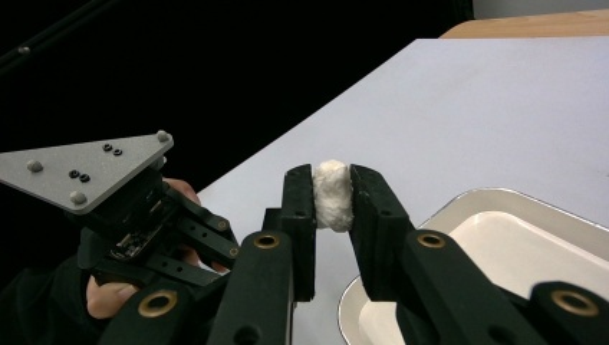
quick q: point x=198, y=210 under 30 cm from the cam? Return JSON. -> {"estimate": true}
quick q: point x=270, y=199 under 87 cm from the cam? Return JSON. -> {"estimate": true}
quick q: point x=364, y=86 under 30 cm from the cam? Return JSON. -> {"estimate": false}
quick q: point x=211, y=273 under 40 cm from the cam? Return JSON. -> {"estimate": true}
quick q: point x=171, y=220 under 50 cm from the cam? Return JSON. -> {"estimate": true}
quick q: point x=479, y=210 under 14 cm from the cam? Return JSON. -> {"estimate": false}
